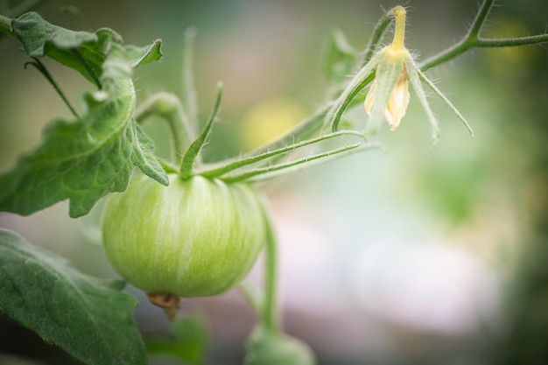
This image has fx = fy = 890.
<question>Say how far the unripe tomato near column 183, row 234 is from the wilted flower near column 391, row 85. In inches, please.</question>
<answer>Approximately 1.9 in</answer>
<question>How far into the scene is the unripe tomato near column 183, row 234, counting from the camera, in inches?</question>
<answer>Approximately 6.8 in</answer>
<question>how far away is the wilted flower near column 391, row 85 from the camera in this shot
In inches, please.</question>
<answer>Approximately 6.3 in</answer>
<question>Is the surface at column 65, row 310 out past 4 in from the camera? Answer yes or no.</question>
<answer>Yes</answer>
<question>Say whether the surface at column 33, row 311 sits closer to the lens than the surface at column 6, row 195 does. Answer yes or no.</question>
<answer>No</answer>
<question>depth of the surface at column 137, row 159
In inches, please.</question>
<answer>Approximately 6.2 in</answer>
